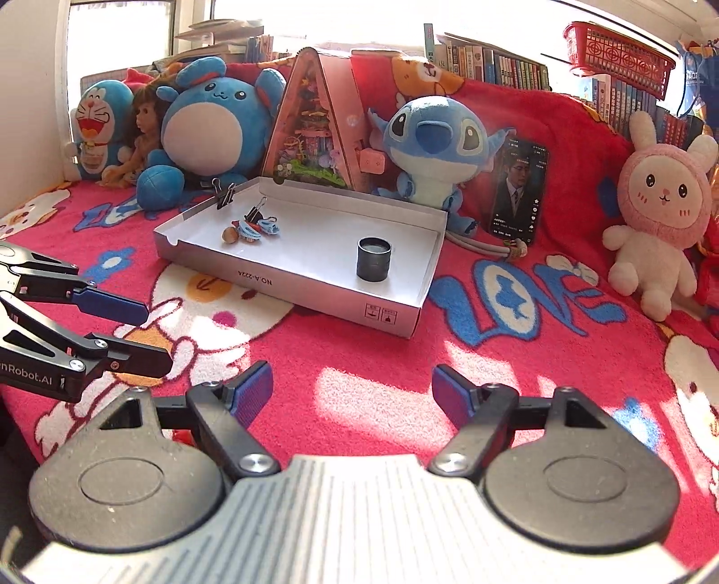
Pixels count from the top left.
Prompt: From the camera, how far is the spot at (391,321) in mm? Just the number.
Response: 273

Prompt: I wonder if the spot at (316,290) is further away from the camera than the spot at (427,86). Return a boolean.
Response: False

Prompt: The spot at (123,113) vs the spot at (320,232), which is nearer the lens?
Response: spot at (320,232)

